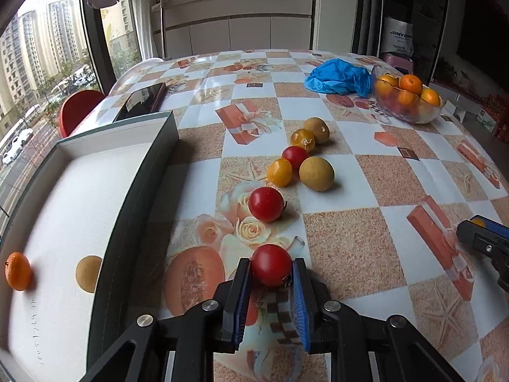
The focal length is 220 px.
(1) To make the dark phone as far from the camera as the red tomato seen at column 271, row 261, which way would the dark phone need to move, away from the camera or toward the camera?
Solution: toward the camera
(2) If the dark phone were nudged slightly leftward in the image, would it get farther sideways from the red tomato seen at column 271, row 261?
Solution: yes
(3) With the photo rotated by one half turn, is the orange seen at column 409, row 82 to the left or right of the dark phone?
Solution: left
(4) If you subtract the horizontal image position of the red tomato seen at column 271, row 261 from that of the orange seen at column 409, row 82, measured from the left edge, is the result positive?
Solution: yes
